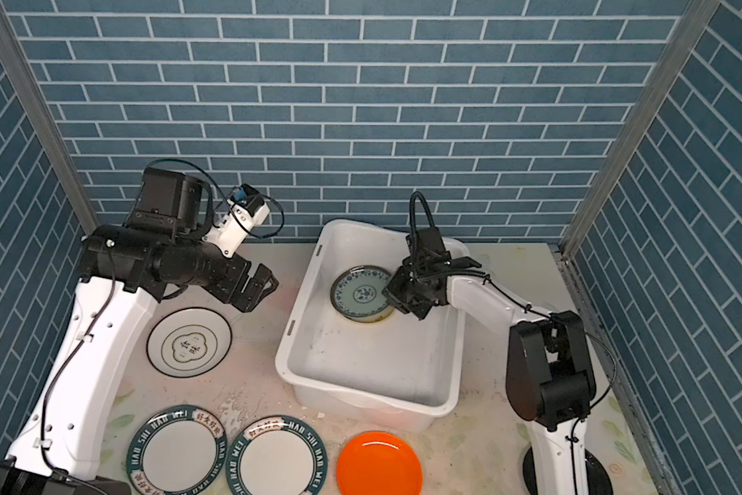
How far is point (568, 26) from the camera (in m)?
0.870
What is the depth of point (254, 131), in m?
1.026
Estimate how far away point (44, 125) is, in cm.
98.5
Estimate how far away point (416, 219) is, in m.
0.871
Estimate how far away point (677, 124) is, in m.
0.907
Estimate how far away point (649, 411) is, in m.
0.989
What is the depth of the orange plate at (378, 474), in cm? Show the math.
Real span ≈ 15.3 cm
Opposite edges: (335, 474), (421, 474)
Apparent span = 421 - 335 = 86 px
Focal length ≈ 490 px
Depth = focal length · real span / apparent span = 490 · 15.3 / 86 = 87.2 cm
